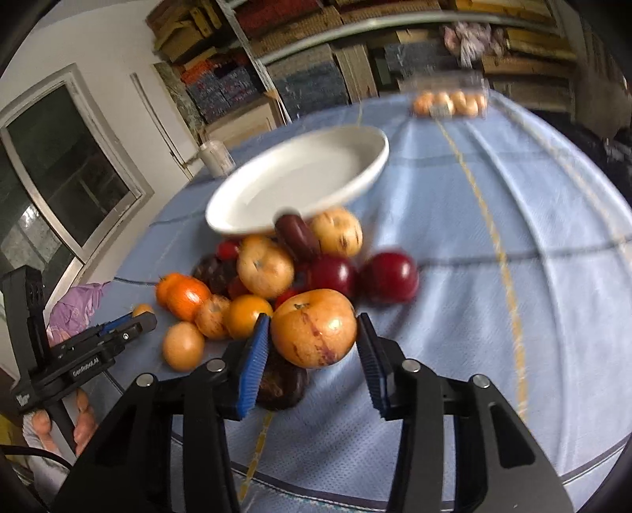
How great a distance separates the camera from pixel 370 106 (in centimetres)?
49.7

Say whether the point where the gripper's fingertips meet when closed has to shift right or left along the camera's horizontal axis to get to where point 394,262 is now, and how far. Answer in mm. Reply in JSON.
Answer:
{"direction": "right", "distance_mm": 50}

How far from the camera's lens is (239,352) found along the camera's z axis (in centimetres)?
8.5

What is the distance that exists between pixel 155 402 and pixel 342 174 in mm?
299

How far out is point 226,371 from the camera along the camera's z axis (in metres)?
0.072

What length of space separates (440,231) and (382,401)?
164 mm

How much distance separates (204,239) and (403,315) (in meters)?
0.305

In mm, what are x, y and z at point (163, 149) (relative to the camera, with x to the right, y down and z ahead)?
(-975, -722, 1256)

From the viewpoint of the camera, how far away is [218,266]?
240 millimetres

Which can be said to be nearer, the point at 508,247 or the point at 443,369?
the point at 443,369

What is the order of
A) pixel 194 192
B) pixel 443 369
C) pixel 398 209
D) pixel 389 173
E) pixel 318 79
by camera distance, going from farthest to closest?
pixel 318 79
pixel 194 192
pixel 389 173
pixel 398 209
pixel 443 369

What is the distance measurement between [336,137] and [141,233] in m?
1.302

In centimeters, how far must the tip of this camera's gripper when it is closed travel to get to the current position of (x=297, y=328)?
3.7

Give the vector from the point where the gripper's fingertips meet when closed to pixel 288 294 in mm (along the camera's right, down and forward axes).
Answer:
(-18, -12, 44)

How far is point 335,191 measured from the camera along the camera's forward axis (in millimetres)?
272

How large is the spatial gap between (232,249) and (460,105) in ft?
1.461

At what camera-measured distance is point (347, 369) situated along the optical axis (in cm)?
14.1

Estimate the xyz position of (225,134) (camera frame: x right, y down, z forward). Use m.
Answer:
(-0.568, -0.824, 1.370)

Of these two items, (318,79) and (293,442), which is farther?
(318,79)

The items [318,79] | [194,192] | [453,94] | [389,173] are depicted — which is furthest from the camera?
[318,79]

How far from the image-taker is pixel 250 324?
16.0 cm

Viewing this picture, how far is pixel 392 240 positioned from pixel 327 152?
228 mm

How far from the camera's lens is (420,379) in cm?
6.4

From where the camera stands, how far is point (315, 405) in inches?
5.20

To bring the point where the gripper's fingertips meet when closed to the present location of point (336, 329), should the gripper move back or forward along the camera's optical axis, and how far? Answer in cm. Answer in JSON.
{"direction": "back", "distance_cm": 3.3}

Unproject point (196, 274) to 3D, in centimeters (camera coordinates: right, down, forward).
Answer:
(-12.9, 1.6, 25.0)

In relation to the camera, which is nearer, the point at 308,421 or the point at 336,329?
the point at 336,329
